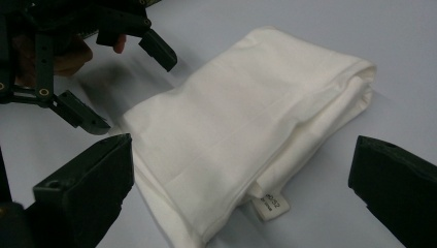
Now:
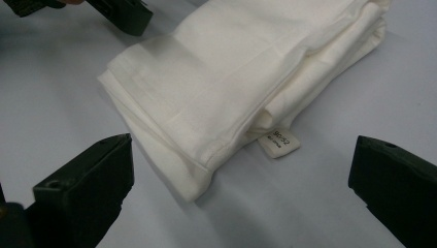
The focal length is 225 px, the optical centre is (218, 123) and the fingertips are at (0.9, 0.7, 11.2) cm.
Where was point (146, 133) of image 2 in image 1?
[151, 190]
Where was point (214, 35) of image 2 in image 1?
[215, 96]
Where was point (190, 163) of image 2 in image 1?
[189, 226]
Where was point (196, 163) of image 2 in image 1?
[194, 229]
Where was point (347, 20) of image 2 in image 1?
[335, 91]
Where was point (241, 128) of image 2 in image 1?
[235, 200]
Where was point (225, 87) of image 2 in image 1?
[223, 151]
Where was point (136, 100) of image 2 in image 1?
[143, 158]
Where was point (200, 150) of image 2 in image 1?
[197, 219]
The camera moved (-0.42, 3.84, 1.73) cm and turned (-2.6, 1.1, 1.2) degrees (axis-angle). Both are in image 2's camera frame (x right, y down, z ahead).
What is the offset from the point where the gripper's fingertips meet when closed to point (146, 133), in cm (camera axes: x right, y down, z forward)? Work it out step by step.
Same point in image 1: (151, 190)
Lens distortion: small
With the camera's turn undone = (151, 190) rotated by (2.6, -1.1, -1.2) degrees = (148, 181)
Disparity in y = 181 - 133 = 48 px
Pixels from centre = 181 - 123 = 58 px
Depth = (focal length × move down - pixels from centre × move ahead) / disparity = (225 × 3.84 - 58 × 1.73) / 48 = (864 - 100.34) / 48 = 763.66 / 48 = 15.9 cm
Right of the camera = (x - centre x) × depth / focal length = (146 - 218) × 15.9 / 225 = -5.1 cm
Down from the camera = (y - centre y) × depth / focal length = (133 - 123) × 15.9 / 225 = 0.7 cm
Offset = (right, down, depth) - fingertips = (-5.1, 0.7, 15.9) - (0.9, 0.7, 11.2) = (-6.0, 0.0, 4.7) cm
Is that point where the fingertips would close? no
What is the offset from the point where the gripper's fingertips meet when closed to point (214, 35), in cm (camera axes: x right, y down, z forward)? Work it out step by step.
Same point in image 1: (215, 96)
Lens distortion: small
With the camera's turn undone = (215, 96) rotated by (2.6, -1.1, -1.2) degrees = (210, 86)
Disparity in y = 86 - 35 = 51 px
Pixels from centre = 86 - 123 = -37 px
Depth = (focal length × move down - pixels from centre × move ahead) / disparity = (225 × 3.84 - (-37) × 1.73) / 51 = (864 - (-64.01)) / 51 = 928.01 / 51 = 18.2 cm
Right of the camera = (x - centre x) × depth / focal length = (214 - 218) × 18.2 / 225 = -0.3 cm
Down from the camera = (y - centre y) × depth / focal length = (35 - 123) × 18.2 / 225 = -7.1 cm
Offset = (right, down, depth) - fingertips = (-0.3, -7.1, 18.2) - (0.9, 0.7, 11.2) = (-1.2, -7.8, 7.0) cm
Is that point where the fingertips would close? no
